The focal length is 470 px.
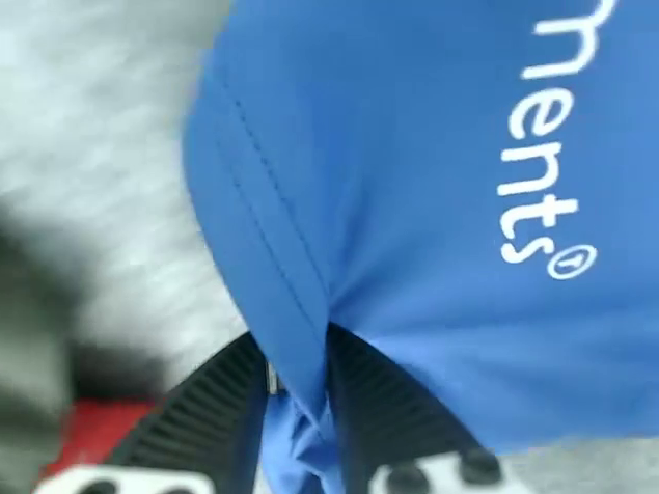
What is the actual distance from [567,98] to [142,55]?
8.9cm

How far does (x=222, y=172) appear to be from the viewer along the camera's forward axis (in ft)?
0.34

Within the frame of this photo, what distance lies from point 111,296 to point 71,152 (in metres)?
0.04

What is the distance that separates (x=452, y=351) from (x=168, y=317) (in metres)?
0.08

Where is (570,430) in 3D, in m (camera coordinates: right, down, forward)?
(0.077, 0.058, 0.150)

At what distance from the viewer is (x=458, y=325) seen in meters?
0.13

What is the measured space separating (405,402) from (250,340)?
0.04 metres

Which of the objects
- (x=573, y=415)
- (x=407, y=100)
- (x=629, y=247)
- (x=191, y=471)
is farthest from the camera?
(x=573, y=415)

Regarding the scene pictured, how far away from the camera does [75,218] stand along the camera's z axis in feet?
0.36

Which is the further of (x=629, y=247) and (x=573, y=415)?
(x=573, y=415)

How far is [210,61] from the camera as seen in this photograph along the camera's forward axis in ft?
0.31

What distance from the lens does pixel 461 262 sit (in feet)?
0.40

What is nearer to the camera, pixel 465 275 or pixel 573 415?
pixel 465 275

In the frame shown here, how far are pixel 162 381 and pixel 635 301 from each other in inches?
5.36

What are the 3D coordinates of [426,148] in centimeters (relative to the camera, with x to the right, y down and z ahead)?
(2.2, -2.2, 10.6)

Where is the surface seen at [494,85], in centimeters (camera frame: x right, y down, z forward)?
(3.5, -3.4, 10.0)

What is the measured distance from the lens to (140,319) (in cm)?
12.6

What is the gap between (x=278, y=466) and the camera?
143 mm

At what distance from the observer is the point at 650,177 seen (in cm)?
11.2

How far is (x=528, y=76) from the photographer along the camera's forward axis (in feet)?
0.33

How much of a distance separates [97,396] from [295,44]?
11.3cm

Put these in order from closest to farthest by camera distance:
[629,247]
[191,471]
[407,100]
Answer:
[191,471] < [407,100] < [629,247]

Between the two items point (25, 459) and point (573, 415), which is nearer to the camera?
point (25, 459)
